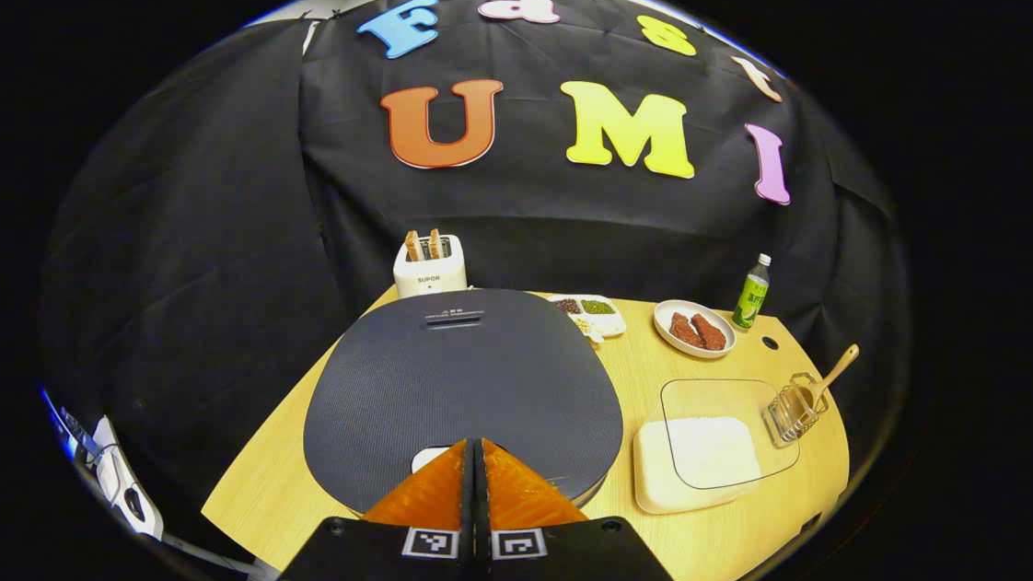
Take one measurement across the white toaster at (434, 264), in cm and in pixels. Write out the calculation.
True size: about 11.9 cm
Edge pixels: (393, 270), (463, 261)
Apparent size = sqrt((463 - 393)^2 + (270 - 261)^2) = 71 px
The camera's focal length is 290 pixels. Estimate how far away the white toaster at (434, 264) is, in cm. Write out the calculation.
Distance = focal length * true size / apparent size = 290 * 11.9 / 71 = 48.6 cm
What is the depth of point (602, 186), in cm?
58.2
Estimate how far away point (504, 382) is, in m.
0.180
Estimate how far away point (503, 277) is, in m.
0.767
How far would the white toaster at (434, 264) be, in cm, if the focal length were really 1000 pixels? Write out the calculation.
Distance = focal length * true size / apparent size = 1000 * 11.9 / 71 = 167.6 cm
